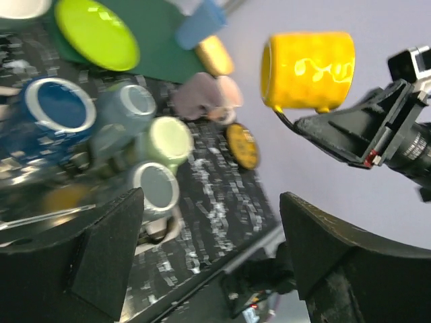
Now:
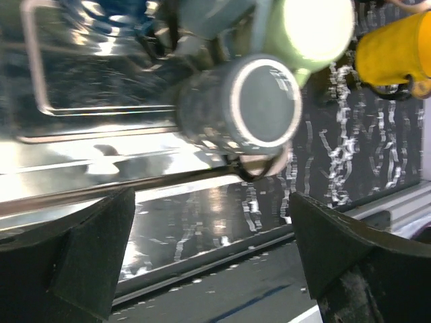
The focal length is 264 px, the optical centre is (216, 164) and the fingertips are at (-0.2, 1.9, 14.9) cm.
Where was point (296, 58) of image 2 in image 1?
[166, 159]
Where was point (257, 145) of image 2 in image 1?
[157, 211]
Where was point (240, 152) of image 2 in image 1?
[147, 221]
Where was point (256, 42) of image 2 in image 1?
[141, 155]
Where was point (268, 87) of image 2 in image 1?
[155, 177]
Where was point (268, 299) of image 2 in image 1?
out of view
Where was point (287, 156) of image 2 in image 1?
[179, 223]
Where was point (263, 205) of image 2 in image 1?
[173, 263]
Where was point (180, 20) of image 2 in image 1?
[91, 149]
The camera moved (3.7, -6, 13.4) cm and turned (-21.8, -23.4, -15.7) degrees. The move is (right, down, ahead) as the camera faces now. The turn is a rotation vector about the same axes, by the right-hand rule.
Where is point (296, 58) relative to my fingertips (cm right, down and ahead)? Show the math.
Same point in image 1: (166, 159)
Lens distortion: small
Corrected for the turn = (166, 159) rotated by (21.8, 23.4, 15.7) degrees = (295, 52)
Shift in y = 52 - 58 = -6 px, too small to triangulate
Depth ~ 22.7 cm
Right of the camera = (x - centre x) * depth / focal length = (296 - 216) * 22.7 / 264 = 6.9 cm
Down from the camera = (y - centre y) * depth / focal length = (58 - 164) * 22.7 / 264 = -9.1 cm
From the fingertips = (right, down, depth) - fingertips = (6.9, -9.1, 22.7) - (-0.2, 1.9, 14.9) = (7.1, -11.0, 7.8) cm
Between the fingers? no
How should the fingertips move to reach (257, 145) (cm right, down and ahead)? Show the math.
Same point in image 1: (157, 211)
Lens distortion: small
Corrected for the turn = (157, 211) rotated by (21.8, 23.4, 15.7) degrees = (270, 106)
Shift in y = 106 - 145 = -39 px
Pixels from centre = 106 - 164 = -58 px
Depth = (focal length * move down - pixels from centre * move ahead) / shift = (264 * (-6) - (-58) * 13.4) / (-39) = (-1584 - (-777.2)) / (-39) = -806.8 / (-39) = 20.7 cm
Right of the camera = (x - centre x) * depth / focal length = (257 - 216) * 20.7 / 264 = 3.2 cm
Down from the camera = (y - centre y) * depth / focal length = (145 - 164) * 20.7 / 264 = -1.5 cm
From the fingertips = (right, down, depth) - fingertips = (3.2, -1.5, 20.7) - (-0.2, 1.9, 14.9) = (3.4, -3.4, 5.8) cm
Between the fingers? no
